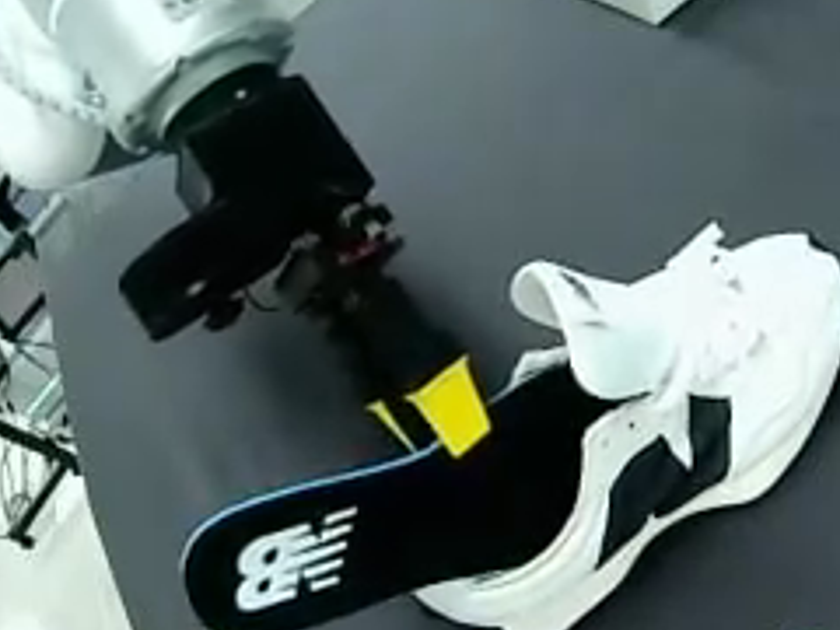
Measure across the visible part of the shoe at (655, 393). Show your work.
True size ≈ 21.1 cm
Endpoints: (587, 614), (705, 233)
Apparent size = √((705 − 587)² + (614 − 233)²) = 399 px
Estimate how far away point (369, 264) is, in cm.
30.1
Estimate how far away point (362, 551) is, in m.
0.319
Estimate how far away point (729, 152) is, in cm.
49.1
